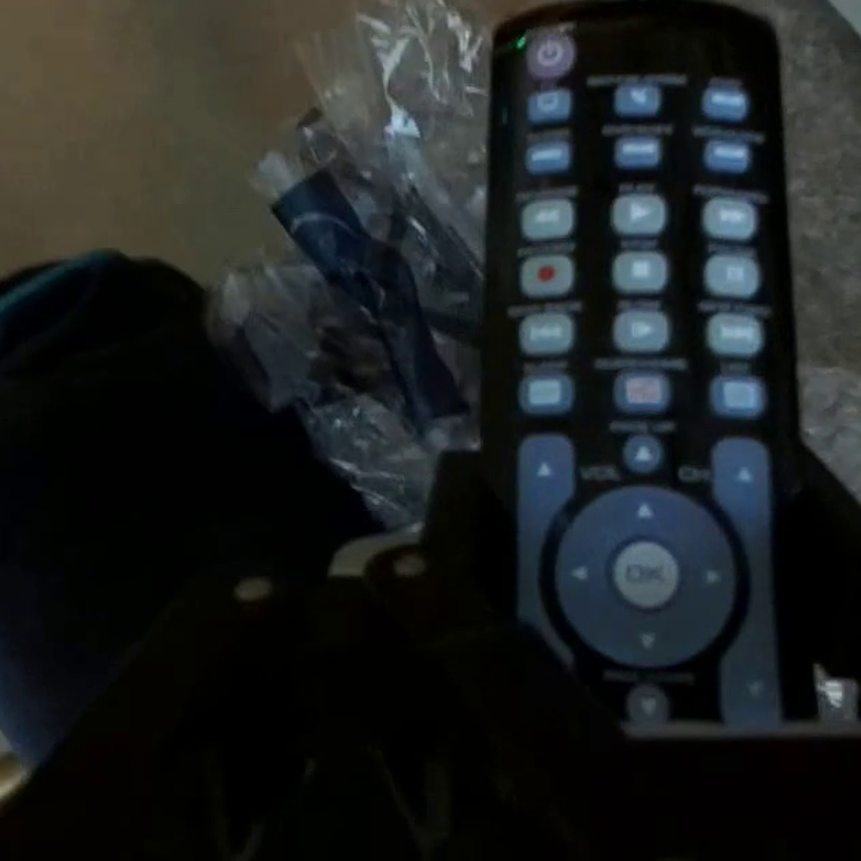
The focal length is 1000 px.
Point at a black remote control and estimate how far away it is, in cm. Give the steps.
Pixel: (639, 448)
Opposite edges: (485, 374), (794, 359)
Size in the image = √((794 - 485)² + (374 - 359)²) = 309 px
Actual size ≈ 4.5 cm
Distance from the camera = focal length × actual size / size in the image = 1000 × 4.5 / 309 = 14.6 cm
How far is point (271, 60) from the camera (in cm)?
115.8
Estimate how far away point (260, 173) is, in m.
0.39
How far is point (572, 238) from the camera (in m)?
0.15
